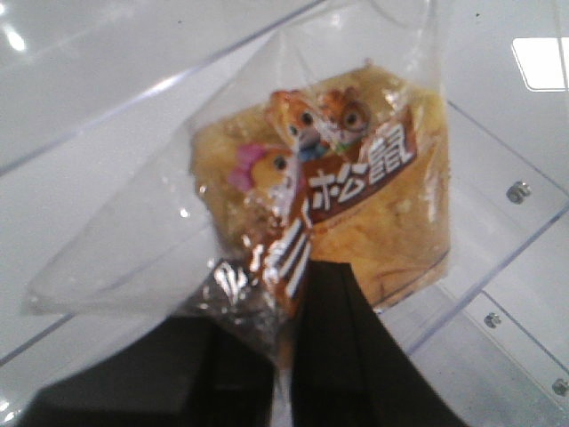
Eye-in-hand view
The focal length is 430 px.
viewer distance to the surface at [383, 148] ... 5.2 inches
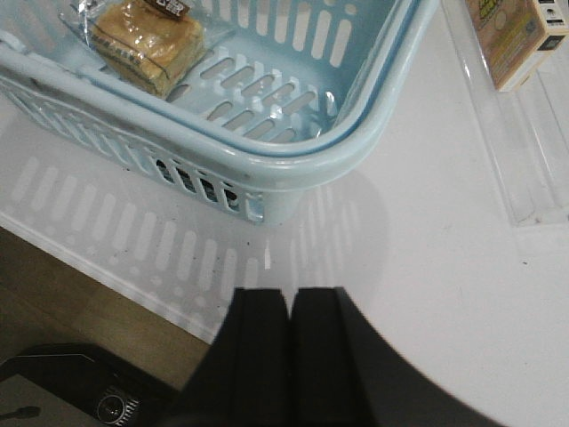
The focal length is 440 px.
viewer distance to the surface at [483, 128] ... 17.0 inches
